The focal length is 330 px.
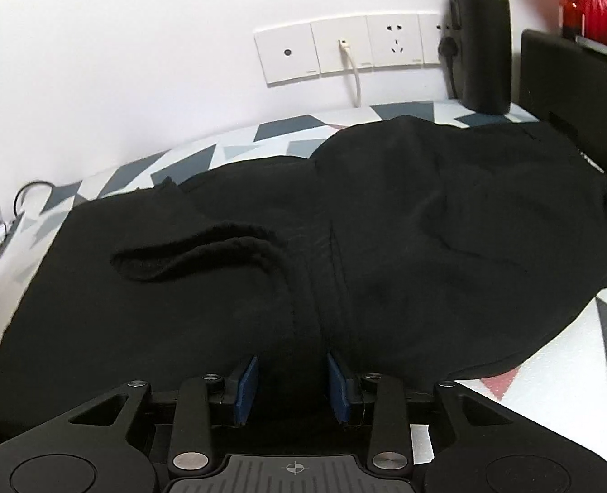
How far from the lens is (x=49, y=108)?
466 millimetres

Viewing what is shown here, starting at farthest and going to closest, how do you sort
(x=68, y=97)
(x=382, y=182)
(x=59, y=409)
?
(x=68, y=97) → (x=382, y=182) → (x=59, y=409)

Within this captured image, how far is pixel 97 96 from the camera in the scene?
18.62 inches

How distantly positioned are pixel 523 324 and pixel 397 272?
0.083 m

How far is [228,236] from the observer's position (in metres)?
0.204

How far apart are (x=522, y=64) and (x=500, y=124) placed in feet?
0.874

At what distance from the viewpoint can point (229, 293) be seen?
0.188 metres

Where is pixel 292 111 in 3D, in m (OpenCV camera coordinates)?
(-0.016, -0.222, 0.525)

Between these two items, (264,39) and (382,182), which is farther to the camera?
(264,39)

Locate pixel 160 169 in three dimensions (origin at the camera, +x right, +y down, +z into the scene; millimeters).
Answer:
(-216, -122, 478)

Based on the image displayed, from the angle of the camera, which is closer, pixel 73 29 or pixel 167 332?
pixel 167 332

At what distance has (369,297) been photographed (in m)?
0.184

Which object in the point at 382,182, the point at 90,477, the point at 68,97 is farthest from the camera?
the point at 68,97

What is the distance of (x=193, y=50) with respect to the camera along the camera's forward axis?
449mm

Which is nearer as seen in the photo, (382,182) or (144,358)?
(144,358)

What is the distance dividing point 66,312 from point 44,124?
1.643 ft

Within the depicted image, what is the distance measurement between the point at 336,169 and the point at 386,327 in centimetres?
16.6

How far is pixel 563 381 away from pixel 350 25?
512 mm

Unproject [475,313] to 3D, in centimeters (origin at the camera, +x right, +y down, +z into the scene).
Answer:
(9.7, 3.5, 17.0)

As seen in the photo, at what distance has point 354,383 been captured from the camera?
0.324 feet

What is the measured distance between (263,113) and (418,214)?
38.6cm

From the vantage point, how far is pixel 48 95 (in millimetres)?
448

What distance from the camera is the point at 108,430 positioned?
0.057 m
